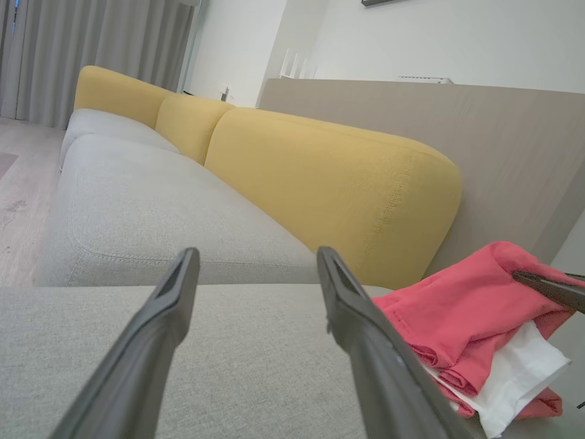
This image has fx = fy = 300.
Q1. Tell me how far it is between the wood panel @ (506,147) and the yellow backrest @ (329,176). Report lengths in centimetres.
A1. About 44.0 centimetres.

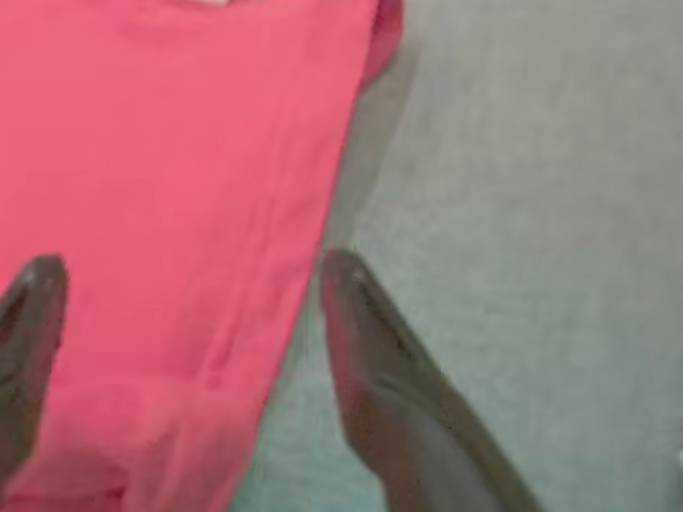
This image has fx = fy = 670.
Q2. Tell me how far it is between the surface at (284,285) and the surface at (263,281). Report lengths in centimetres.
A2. About 0.5 centimetres.

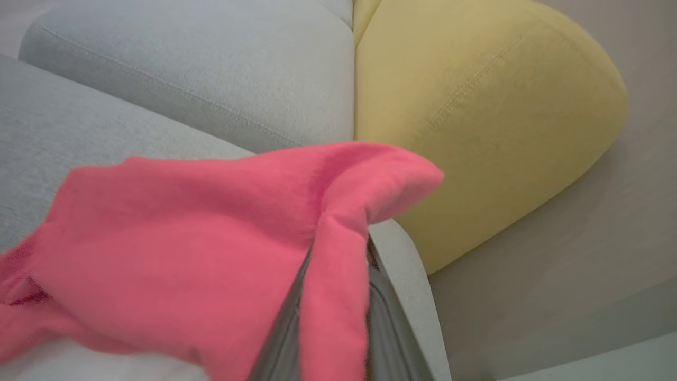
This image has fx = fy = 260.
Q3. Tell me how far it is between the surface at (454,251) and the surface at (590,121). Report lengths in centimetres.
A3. About 31.2 centimetres.

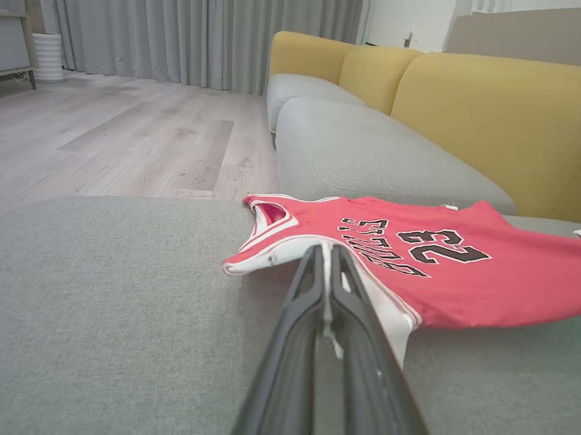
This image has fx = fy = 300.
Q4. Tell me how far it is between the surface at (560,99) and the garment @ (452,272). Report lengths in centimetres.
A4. About 72.7 centimetres.

